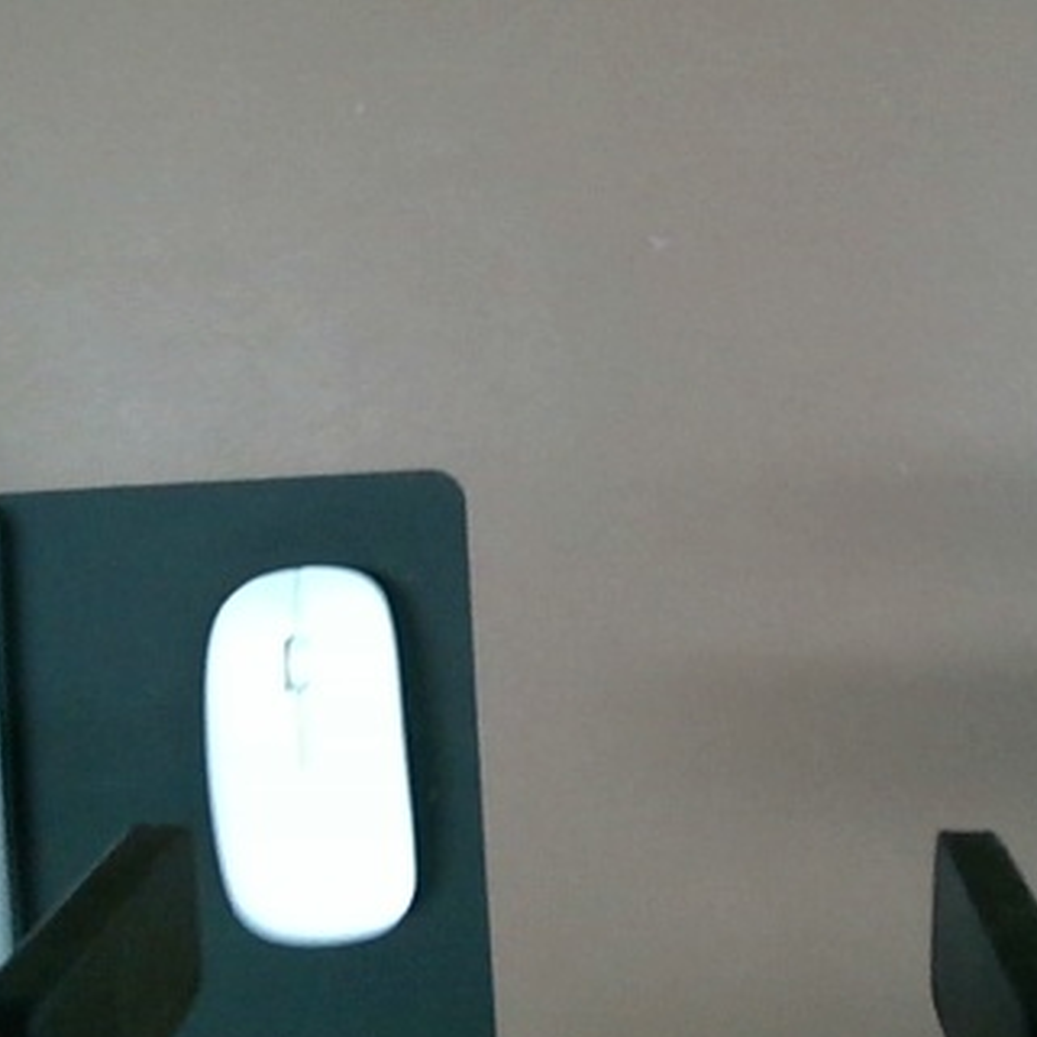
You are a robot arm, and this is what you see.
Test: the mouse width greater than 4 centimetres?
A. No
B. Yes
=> B
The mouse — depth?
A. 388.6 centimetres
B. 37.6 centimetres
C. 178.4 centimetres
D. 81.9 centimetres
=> B
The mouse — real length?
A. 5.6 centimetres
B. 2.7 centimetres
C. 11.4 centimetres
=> C
